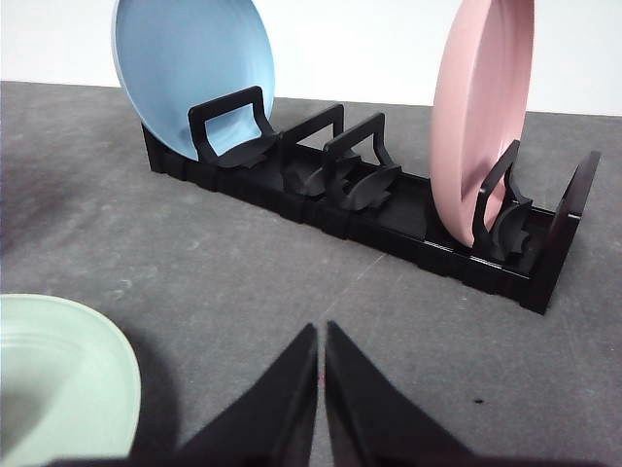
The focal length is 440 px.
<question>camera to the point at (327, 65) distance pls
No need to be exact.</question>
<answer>Maybe 27 inches.</answer>
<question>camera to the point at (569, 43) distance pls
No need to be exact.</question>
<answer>Maybe 24 inches.</answer>
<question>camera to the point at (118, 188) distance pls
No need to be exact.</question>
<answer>Maybe 17 inches.</answer>
